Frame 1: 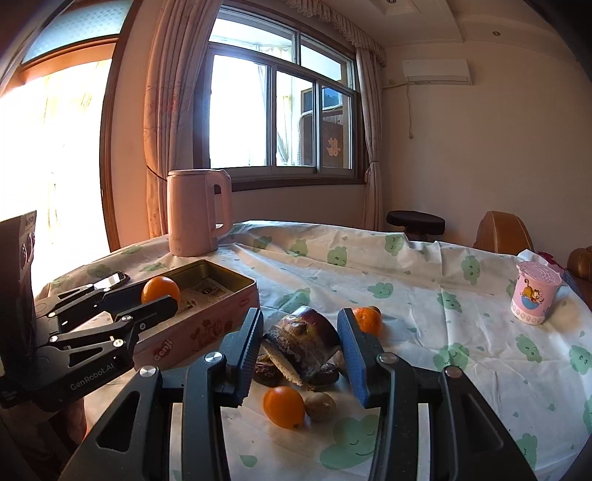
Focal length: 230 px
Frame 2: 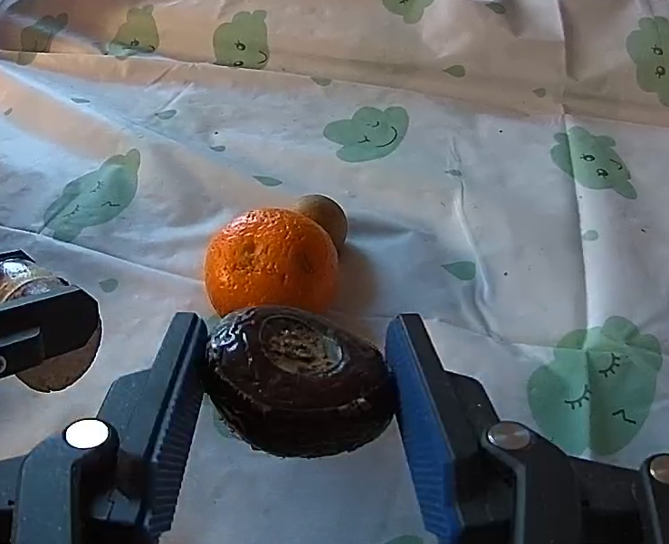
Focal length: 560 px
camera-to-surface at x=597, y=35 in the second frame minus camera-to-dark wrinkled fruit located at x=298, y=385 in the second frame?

~199 mm

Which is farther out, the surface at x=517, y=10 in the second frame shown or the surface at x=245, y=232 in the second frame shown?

The surface at x=517, y=10 in the second frame shown

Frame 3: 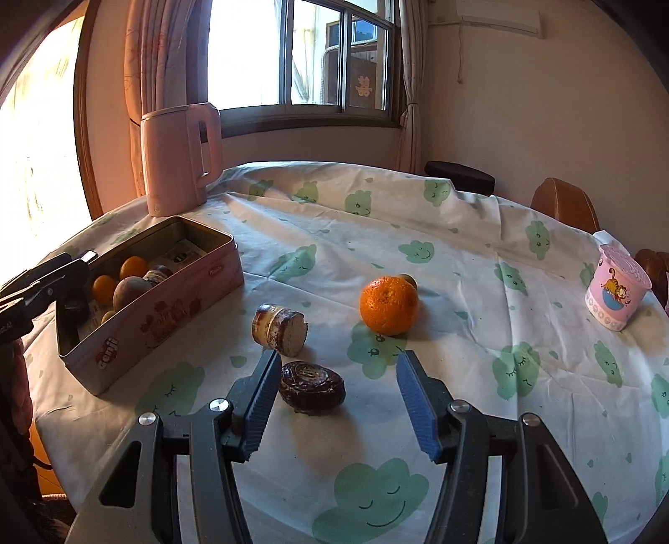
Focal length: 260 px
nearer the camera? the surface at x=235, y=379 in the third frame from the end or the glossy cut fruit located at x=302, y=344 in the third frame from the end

The surface at x=235, y=379 in the third frame from the end

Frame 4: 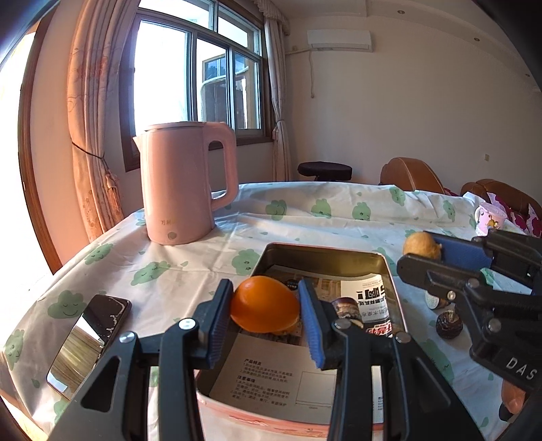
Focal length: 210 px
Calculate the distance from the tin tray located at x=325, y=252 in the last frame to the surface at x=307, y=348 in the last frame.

~120 mm

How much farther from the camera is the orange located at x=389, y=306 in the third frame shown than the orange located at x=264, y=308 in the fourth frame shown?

80 mm

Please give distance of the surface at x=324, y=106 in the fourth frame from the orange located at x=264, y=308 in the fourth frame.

~2685 mm

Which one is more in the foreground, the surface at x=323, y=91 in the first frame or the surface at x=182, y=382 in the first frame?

The surface at x=182, y=382 in the first frame

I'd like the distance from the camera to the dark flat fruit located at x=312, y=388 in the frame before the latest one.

~133 mm

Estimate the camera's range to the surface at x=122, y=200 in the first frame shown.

~882 mm

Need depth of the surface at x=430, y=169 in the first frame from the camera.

~2058 mm

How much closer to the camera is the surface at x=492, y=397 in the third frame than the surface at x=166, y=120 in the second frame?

169 mm

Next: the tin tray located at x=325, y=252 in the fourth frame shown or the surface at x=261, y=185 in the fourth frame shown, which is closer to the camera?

The tin tray located at x=325, y=252 in the fourth frame shown

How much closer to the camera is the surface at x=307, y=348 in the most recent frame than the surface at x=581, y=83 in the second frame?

138 mm

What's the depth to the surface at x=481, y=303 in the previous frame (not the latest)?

~225 mm

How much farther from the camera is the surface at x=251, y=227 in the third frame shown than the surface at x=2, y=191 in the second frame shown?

85 mm

